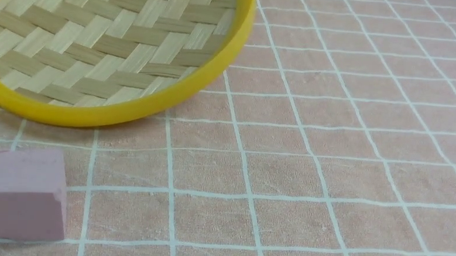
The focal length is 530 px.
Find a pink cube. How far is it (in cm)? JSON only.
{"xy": [28, 177], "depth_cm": 26.3}
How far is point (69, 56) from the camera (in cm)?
39.7
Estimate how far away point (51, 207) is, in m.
0.26
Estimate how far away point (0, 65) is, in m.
0.39
